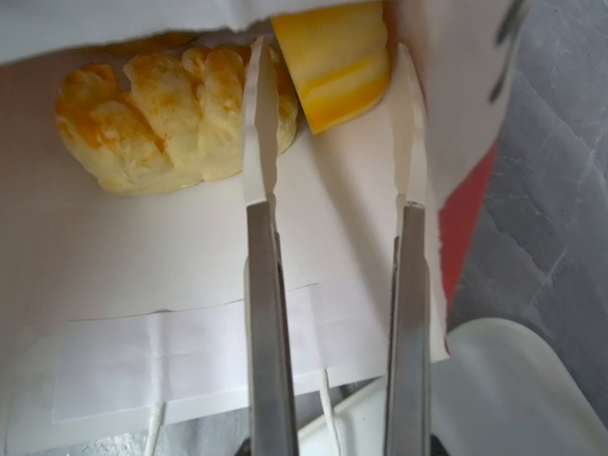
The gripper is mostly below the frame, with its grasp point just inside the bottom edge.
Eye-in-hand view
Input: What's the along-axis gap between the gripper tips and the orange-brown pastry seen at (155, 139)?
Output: 10.1cm.
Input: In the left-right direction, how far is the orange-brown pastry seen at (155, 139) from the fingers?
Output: 7.7cm to the left.
